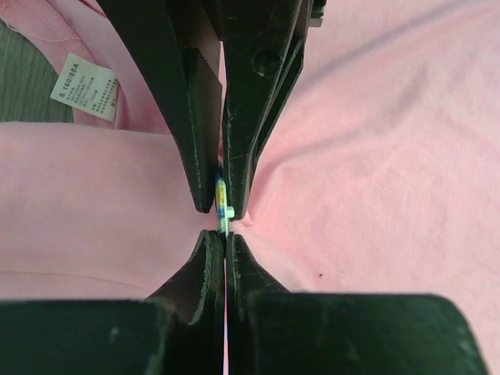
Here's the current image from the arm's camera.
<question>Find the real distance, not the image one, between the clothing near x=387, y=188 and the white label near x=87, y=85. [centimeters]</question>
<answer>It's about 22.1cm.</answer>
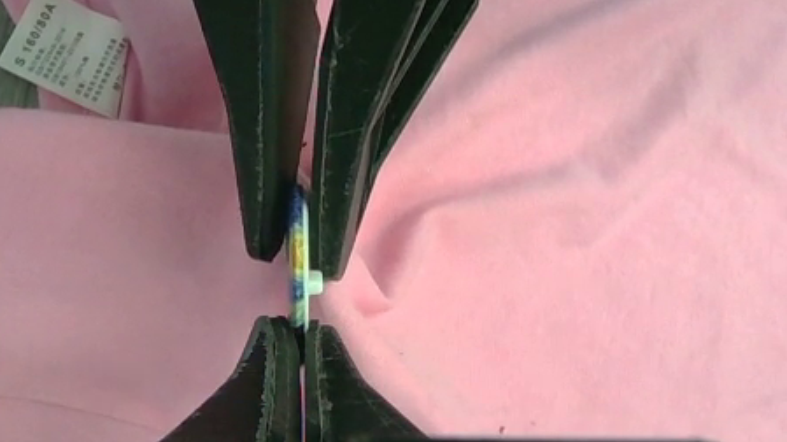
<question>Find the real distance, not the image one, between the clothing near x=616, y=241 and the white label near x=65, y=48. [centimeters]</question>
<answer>It's about 21.9cm.</answer>
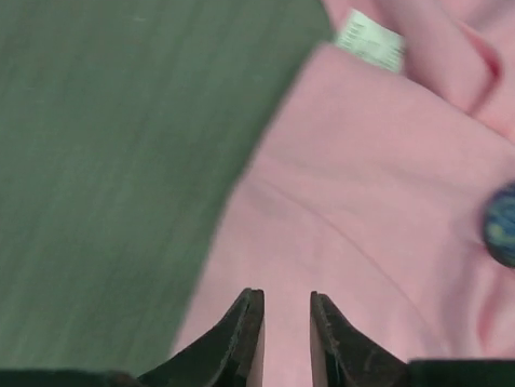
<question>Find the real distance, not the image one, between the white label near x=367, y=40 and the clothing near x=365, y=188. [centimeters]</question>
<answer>It's about 7.9cm.</answer>
